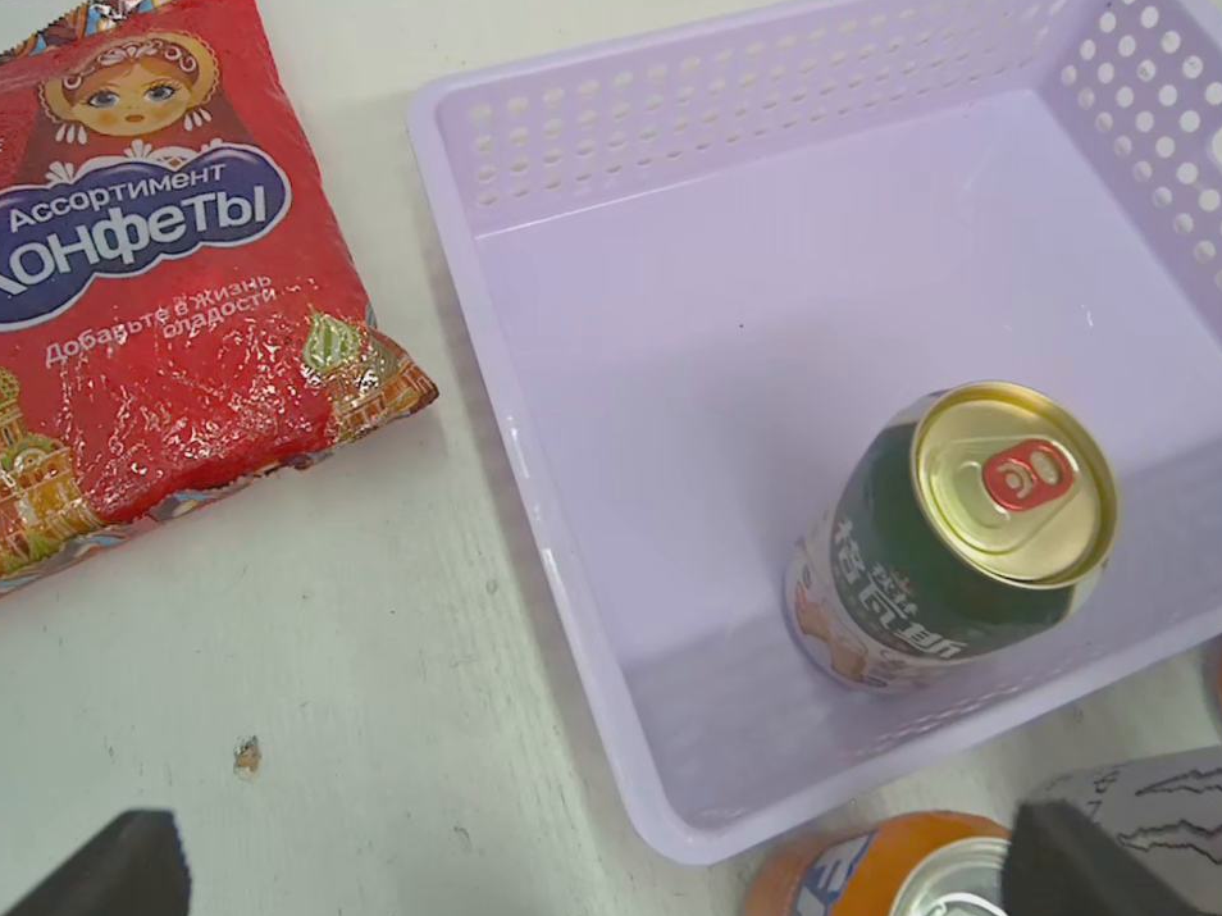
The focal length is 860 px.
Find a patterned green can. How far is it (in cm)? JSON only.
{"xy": [953, 554], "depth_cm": 23.1}
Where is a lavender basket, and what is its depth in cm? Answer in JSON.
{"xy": [799, 212], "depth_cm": 41.1}
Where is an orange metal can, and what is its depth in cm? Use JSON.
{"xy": [867, 906], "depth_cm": 19.4}
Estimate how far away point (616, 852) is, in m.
0.283
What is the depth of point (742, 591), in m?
0.324
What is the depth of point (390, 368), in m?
0.317
